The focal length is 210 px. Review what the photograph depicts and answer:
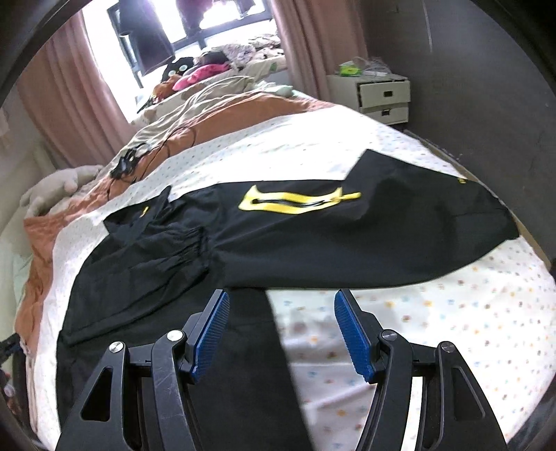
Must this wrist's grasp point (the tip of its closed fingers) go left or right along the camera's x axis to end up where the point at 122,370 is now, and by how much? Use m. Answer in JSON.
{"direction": "left", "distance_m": 0.056}

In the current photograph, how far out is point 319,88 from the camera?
1162mm

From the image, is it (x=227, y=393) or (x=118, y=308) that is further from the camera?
(x=118, y=308)

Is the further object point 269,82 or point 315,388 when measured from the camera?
point 269,82

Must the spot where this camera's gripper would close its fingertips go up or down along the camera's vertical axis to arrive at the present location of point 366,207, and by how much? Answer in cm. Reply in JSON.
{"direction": "up", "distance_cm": 7.5}

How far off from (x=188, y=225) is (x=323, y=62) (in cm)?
138.2

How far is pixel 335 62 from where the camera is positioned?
1.030 m

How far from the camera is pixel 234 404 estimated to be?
6.29 inches

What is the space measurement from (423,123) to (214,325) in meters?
1.522

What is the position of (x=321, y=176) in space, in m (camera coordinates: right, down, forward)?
(0.071, -0.111, 0.362)

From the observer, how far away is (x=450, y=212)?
0.210 m

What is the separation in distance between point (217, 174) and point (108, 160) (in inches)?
53.17

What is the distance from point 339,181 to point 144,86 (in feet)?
7.801

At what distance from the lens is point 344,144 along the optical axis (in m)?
0.415

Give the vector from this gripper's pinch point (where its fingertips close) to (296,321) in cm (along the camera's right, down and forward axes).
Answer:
(1.5, 5.0, 8.6)

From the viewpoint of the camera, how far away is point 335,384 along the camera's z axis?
16.4cm

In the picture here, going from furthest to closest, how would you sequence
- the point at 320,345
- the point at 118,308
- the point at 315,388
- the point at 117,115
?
the point at 117,115 > the point at 118,308 > the point at 320,345 > the point at 315,388

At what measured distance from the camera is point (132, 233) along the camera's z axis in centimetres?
42.2

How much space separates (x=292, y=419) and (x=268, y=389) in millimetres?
39

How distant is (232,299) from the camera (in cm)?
24.5

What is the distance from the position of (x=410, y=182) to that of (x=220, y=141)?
52.8 centimetres

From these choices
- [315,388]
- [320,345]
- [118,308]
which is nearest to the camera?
[315,388]

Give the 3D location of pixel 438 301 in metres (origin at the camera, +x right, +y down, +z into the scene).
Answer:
(0.169, 0.067, 0.178)

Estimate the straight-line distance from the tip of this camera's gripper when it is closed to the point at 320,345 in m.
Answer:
0.100

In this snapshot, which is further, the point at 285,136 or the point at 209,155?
the point at 209,155

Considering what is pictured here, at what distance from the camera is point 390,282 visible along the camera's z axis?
0.204m

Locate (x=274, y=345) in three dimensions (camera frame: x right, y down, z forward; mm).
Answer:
(-7, 106, 195)
